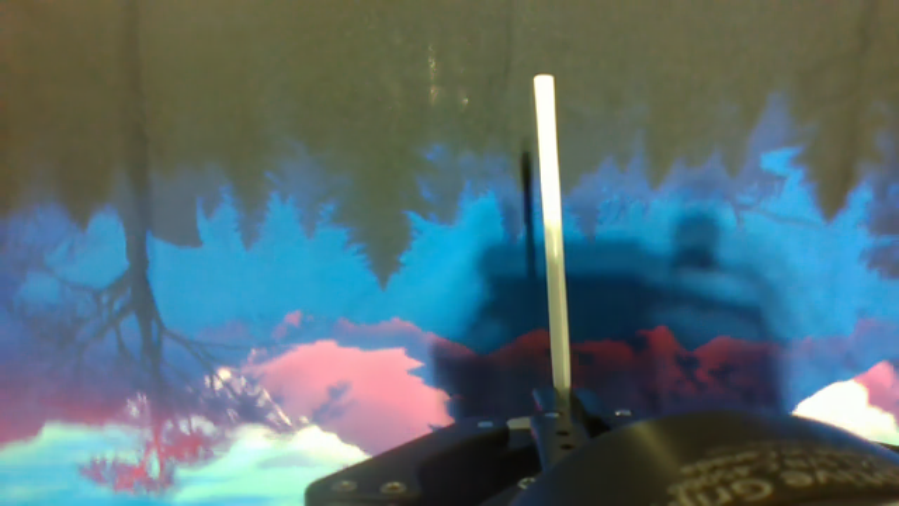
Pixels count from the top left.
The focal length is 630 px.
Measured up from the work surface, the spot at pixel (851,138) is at zero centimetres.
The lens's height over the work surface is forty centimetres.
